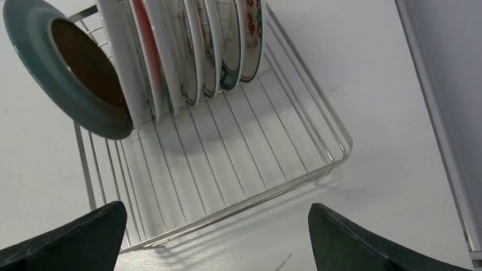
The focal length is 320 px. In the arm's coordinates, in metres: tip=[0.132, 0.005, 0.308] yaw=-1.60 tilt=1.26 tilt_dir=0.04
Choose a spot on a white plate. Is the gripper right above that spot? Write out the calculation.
White plate: at (112, 14)
Spot straight below the gripper: (271, 266)
Offset right in the image ≈ -0.146 m
Offset up in the image ≈ 0.252 m
Image right, in the arm's axes = (cos(yaw), sin(yaw)) = (cos(-1.60), sin(-1.60)) = (-0.029, -1.000)
Image up, in the arm's axes = (-sin(yaw), cos(yaw)) = (1.000, -0.029)
Move = offset right * image right + offset up * image up = -0.146 * (-0.029, -1.000) + 0.252 * (1.000, -0.029) = (0.256, 0.139) m
Target = tip + move = (0.132, 0.005) + (0.256, 0.139) = (0.388, 0.144) m
Distance to move = sqrt(0.256^2 + 0.139^2) = 0.291 m
Lined up (within 0.02 m)? 0.291 >= 0.02, so no
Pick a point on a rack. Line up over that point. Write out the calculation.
Rack: at (238, 150)
Spot straight below the gripper: (271, 266)
Offset right in the image ≈ -0.043 m
Offset up in the image ≈ 0.169 m
Image right, in the arm's axes = (cos(yaw), sin(yaw)) = (cos(-1.60), sin(-1.60)) = (-0.029, -1.000)
Image up, in the arm's axes = (-sin(yaw), cos(yaw)) = (1.000, -0.029)
Move = offset right * image right + offset up * image up = -0.043 * (-0.029, -1.000) + 0.169 * (1.000, -0.029) = (0.170, 0.038) m
Target = tip + move = (0.132, 0.005) + (0.170, 0.038) = (0.302, 0.043) m
Distance to move = sqrt(0.170^2 + 0.038^2) = 0.174 m
Already lined up (within 0.02 m)? 0.174 >= 0.02, so no
